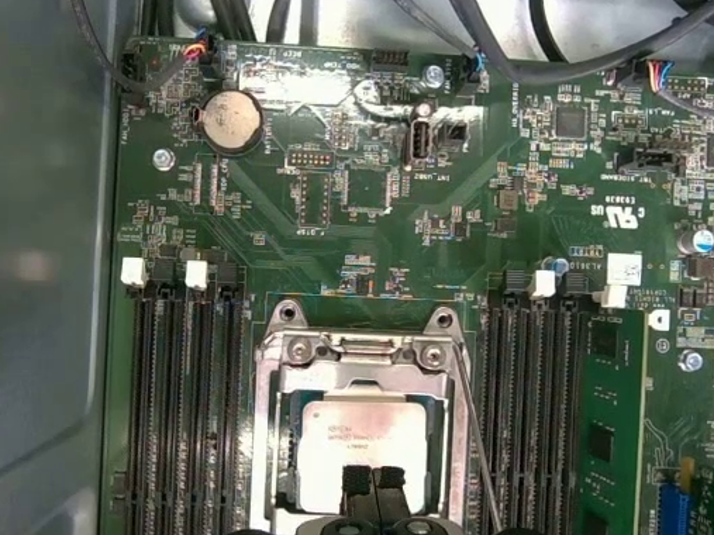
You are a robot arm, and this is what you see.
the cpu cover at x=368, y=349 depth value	19 centimeters
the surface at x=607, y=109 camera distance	21 centimeters
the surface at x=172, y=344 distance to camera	19 centimeters
